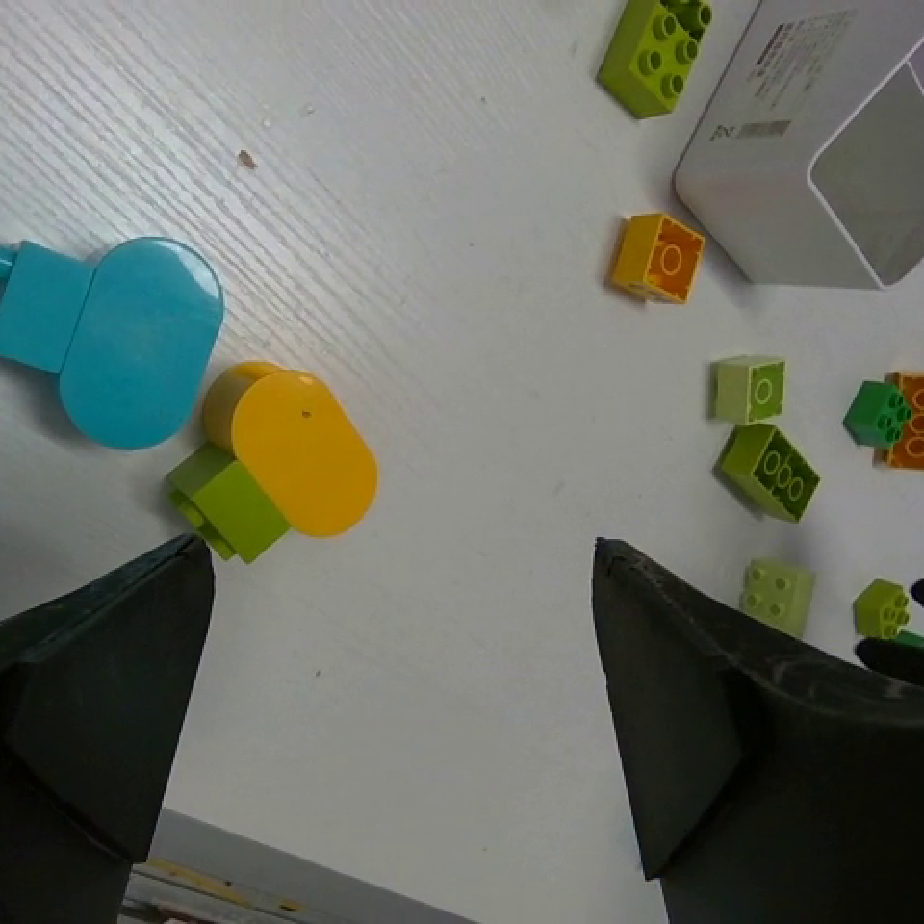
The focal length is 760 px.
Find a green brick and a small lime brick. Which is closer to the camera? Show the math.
Green brick: at (657, 43), depth ~ 31.3 cm
Small lime brick: at (878, 607), depth ~ 53.3 cm
Depths: 31.3 < 53.3
Closer to the camera: green brick
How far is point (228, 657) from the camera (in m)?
0.290
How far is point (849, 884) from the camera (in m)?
0.063
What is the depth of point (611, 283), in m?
0.352
